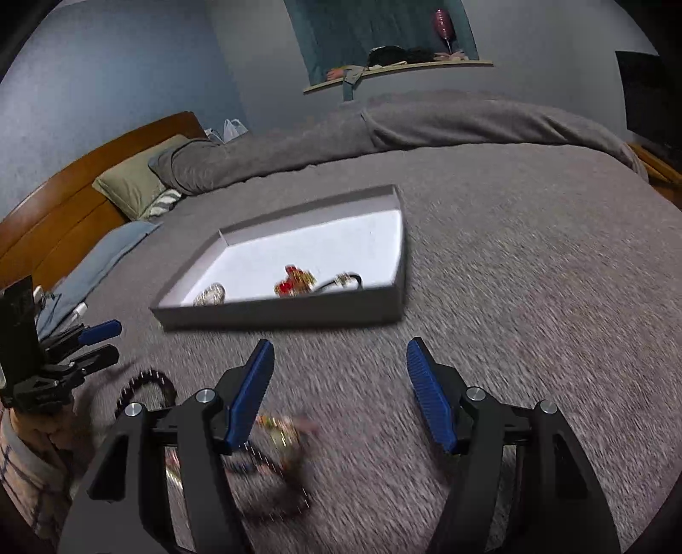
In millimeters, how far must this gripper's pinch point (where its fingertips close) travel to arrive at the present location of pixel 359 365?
41

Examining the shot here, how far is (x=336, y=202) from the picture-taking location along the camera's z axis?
33.6 cm

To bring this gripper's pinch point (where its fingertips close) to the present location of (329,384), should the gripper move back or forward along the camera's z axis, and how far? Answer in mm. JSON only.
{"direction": "forward", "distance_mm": 29}

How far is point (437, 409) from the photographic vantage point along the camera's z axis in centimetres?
7.5

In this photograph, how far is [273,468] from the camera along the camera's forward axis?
118 mm

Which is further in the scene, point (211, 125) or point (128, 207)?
point (211, 125)

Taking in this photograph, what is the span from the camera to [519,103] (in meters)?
0.440

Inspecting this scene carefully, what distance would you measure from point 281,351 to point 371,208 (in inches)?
8.55

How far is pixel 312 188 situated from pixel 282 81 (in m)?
2.082

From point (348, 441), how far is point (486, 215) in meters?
0.266

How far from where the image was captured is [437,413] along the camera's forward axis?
0.075 meters

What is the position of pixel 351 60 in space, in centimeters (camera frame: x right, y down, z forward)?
(11.7, -201.6, 179.6)

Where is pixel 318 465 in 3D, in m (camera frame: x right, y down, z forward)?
(-0.011, 0.100, 0.115)

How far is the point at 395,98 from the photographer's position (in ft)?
3.072

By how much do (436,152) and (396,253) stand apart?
402 millimetres

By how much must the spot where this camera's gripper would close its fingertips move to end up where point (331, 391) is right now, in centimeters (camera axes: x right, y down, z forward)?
(-0.5, 3.3, 2.4)

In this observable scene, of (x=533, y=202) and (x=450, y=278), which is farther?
(x=533, y=202)

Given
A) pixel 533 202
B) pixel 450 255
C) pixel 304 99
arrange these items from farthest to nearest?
pixel 304 99
pixel 533 202
pixel 450 255

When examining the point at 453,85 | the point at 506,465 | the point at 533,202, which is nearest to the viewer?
the point at 506,465

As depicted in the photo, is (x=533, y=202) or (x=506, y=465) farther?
(x=533, y=202)

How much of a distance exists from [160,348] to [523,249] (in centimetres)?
39.2

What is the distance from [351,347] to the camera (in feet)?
0.585

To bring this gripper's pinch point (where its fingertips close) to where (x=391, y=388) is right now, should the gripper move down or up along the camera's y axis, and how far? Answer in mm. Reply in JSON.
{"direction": "down", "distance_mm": 28}

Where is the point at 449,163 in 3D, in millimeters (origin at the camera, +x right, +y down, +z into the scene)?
(210, -218, 429)

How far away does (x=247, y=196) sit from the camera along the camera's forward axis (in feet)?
2.163

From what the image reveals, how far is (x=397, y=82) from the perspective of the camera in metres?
1.631

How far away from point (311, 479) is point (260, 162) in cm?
88.3
